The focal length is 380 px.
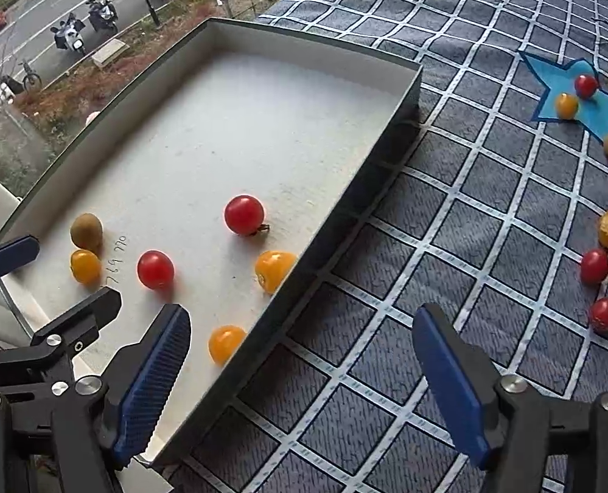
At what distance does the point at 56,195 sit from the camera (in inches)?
9.78

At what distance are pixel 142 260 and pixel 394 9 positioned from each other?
0.332m

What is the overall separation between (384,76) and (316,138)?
0.073 m

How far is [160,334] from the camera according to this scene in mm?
98

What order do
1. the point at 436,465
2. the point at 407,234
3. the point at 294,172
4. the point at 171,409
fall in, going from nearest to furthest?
the point at 436,465 < the point at 171,409 < the point at 407,234 < the point at 294,172

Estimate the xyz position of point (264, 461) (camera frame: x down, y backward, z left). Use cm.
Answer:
(10.9, -16.6, 1.9)

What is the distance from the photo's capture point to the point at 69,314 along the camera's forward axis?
0.145 m

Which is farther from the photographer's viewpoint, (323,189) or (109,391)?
(323,189)

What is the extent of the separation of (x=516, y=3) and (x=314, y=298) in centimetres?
39.8

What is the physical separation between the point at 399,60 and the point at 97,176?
0.812 ft

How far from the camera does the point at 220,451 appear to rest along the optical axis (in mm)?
171

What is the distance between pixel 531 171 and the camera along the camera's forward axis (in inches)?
8.51

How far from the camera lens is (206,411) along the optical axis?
0.163 m

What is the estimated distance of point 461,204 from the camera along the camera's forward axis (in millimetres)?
214

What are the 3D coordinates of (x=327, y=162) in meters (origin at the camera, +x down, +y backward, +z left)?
(-0.054, -0.239, -0.015)

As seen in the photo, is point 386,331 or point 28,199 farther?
point 28,199

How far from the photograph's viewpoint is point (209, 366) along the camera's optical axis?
0.621 ft
